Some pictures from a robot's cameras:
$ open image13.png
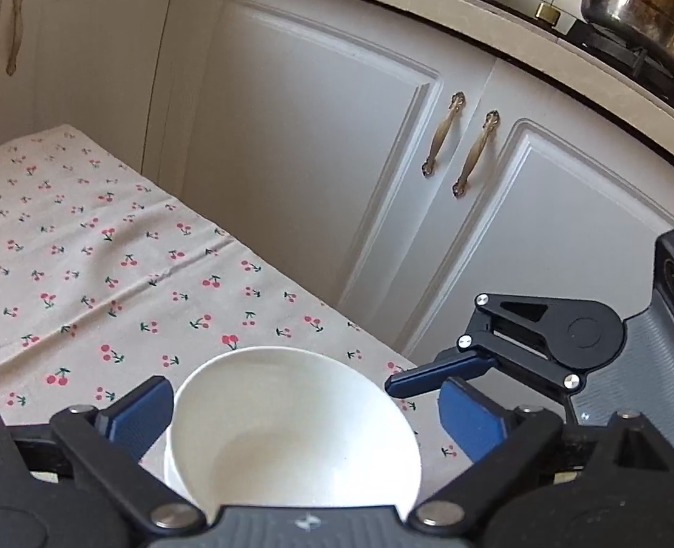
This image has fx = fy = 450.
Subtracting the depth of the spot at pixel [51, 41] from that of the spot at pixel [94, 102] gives 17.1 centimetres.
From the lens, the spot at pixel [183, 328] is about 31.6 centimetres away.
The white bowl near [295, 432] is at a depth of 22.7 centimetres.
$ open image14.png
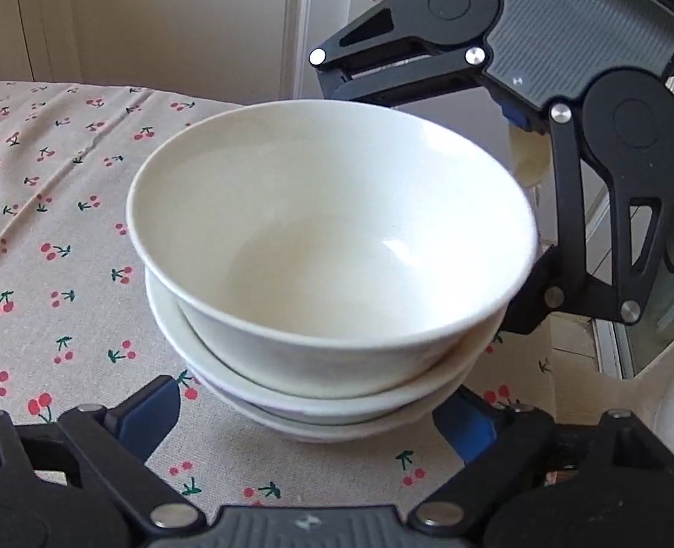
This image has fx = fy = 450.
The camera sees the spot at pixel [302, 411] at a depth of 9.8 centimetres.
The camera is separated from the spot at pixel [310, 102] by 16.1 centimetres.
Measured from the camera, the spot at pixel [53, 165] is 24.8 centimetres away.
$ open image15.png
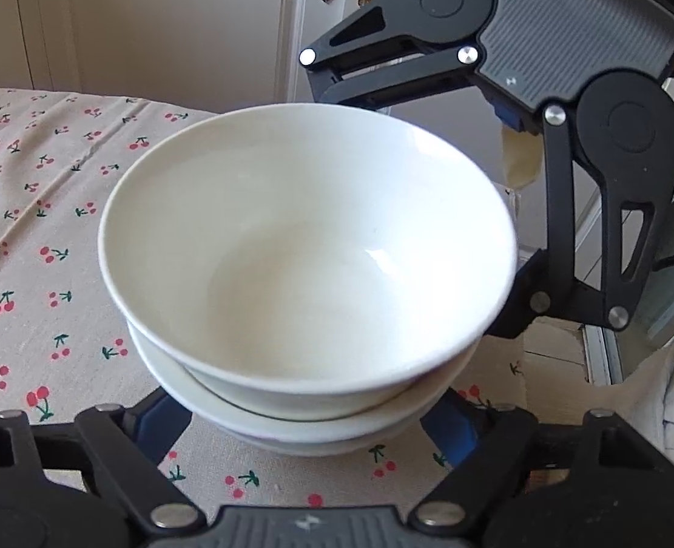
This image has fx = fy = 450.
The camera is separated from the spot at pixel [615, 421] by 8.6 centimetres.
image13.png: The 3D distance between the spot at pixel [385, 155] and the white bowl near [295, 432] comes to 55.8 centimetres.
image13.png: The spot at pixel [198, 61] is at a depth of 79.0 centimetres.
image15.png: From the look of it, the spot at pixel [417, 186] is 14.8 centimetres from the camera.
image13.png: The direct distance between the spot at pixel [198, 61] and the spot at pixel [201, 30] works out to 6.5 centimetres.
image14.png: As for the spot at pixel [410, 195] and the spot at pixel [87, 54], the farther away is the spot at pixel [87, 54].
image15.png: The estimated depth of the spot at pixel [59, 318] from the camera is 19.2 centimetres.
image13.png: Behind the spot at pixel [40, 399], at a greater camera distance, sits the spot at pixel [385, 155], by 47.2 centimetres.
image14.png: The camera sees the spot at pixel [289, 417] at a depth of 10.5 centimetres.
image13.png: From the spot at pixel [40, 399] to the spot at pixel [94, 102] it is 72.0 centimetres.
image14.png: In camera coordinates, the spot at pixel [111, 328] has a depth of 18.2 centimetres.
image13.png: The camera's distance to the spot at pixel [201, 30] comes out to 75.4 centimetres.
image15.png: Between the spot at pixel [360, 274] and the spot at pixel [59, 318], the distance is 15.0 centimetres.
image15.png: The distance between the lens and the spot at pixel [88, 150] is 27.7 centimetres.
